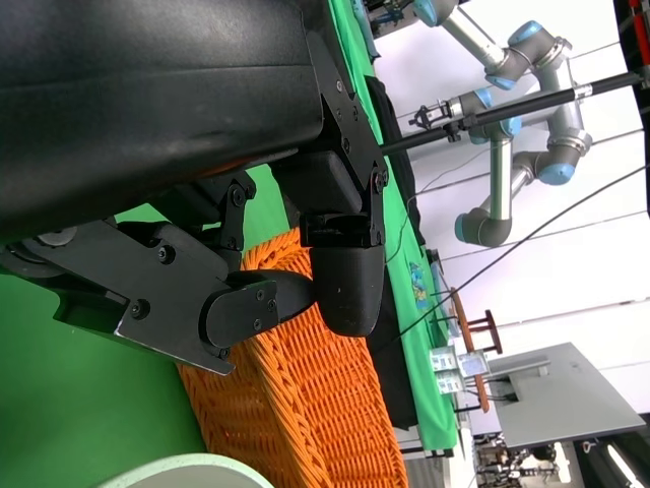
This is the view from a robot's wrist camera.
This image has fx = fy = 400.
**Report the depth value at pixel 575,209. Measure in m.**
1.747 meters

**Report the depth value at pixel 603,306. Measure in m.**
1.844 meters

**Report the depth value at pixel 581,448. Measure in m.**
4.394 meters

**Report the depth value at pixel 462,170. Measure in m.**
1.787 meters

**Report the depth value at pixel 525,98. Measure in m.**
1.479 meters

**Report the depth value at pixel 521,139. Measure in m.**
1.582 meters

